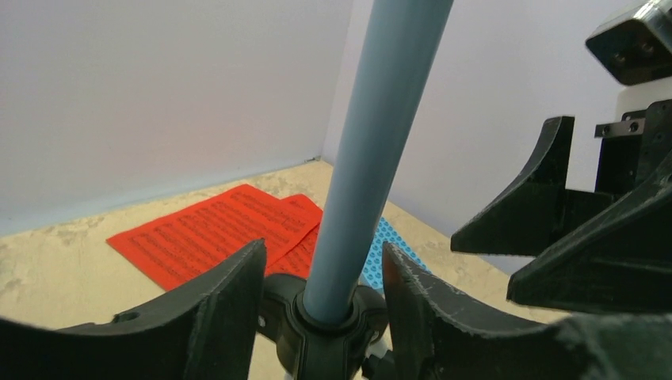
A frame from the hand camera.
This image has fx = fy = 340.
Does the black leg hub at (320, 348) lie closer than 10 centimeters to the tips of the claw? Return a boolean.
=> true
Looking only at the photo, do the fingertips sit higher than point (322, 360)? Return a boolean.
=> true
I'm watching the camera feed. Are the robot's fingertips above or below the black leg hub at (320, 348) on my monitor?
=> above
